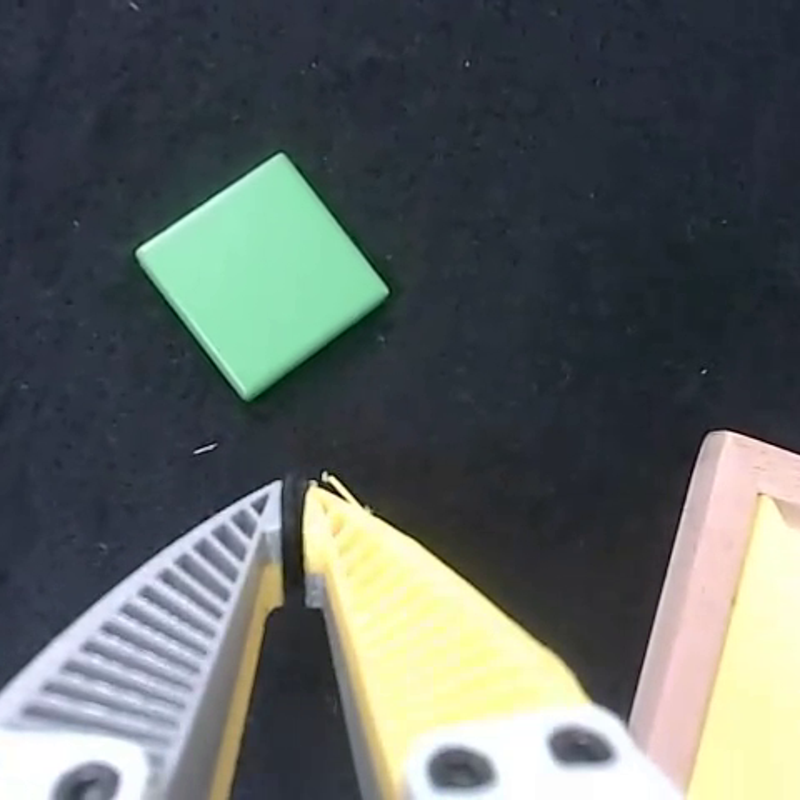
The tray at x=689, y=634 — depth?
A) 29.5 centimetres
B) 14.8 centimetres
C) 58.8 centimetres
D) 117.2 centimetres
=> B)
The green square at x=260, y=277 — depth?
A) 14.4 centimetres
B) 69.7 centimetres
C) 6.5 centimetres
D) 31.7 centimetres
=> A)
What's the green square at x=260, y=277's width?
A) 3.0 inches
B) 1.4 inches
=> B)
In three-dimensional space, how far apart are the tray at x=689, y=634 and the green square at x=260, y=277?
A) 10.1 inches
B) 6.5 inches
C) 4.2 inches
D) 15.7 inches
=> C)
